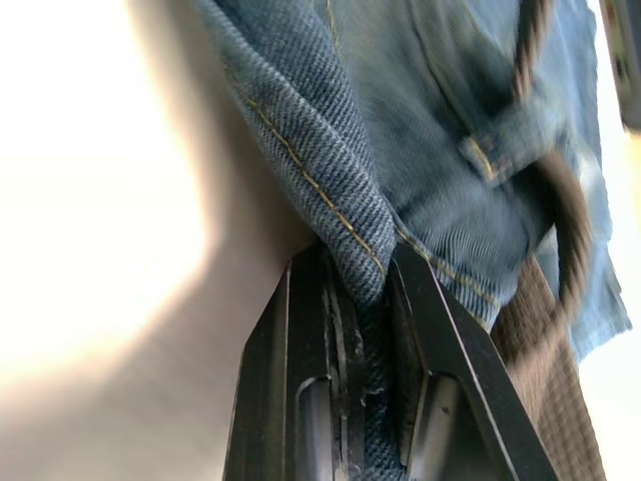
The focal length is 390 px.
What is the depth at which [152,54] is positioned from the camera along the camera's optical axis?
0.259 feet

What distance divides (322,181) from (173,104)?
36 millimetres

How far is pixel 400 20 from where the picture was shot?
125mm

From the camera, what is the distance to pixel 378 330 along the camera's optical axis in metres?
0.069

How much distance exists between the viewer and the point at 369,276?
2.79 inches

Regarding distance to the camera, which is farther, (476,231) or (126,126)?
(476,231)

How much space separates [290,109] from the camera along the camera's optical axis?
0.072 meters

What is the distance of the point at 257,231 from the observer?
0.091 meters

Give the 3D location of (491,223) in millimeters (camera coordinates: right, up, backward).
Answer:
(50, 2, -111)

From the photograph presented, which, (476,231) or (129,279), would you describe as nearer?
(129,279)

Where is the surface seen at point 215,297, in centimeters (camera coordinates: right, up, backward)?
(-2.2, -1.4, -8.2)

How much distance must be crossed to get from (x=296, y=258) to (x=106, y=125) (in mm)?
44

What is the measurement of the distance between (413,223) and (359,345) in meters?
0.042

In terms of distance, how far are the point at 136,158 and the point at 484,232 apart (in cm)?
9.0

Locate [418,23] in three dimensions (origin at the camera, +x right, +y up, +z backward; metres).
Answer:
(0.033, 0.069, -0.128)

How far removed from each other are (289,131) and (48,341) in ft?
0.181

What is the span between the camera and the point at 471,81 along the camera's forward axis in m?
0.130

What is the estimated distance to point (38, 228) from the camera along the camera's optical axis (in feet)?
0.214

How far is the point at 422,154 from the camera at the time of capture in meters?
0.110

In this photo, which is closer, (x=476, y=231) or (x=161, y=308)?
(x=161, y=308)
